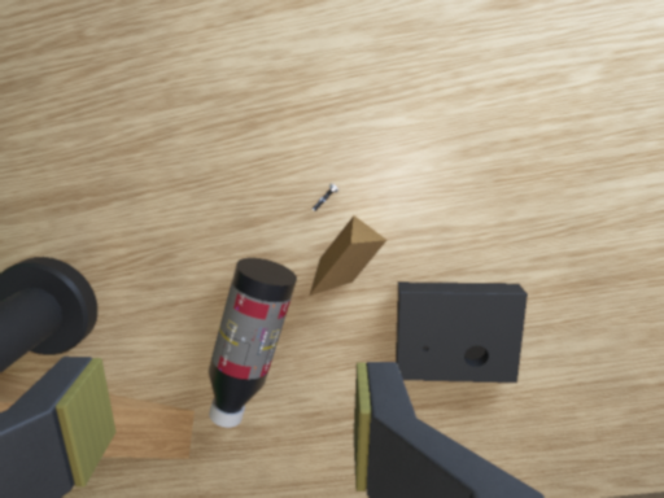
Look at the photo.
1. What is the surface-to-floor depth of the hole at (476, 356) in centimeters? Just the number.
1.2
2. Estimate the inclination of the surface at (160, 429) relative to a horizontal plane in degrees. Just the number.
14
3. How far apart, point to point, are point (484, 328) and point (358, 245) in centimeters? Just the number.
13.9
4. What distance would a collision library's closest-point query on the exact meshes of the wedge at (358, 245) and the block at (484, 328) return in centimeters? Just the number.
3.0
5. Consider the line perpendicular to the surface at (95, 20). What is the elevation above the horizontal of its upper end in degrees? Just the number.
90
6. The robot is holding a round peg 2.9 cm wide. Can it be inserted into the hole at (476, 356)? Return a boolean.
False
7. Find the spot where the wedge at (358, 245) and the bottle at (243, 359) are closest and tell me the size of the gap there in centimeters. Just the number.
2.0
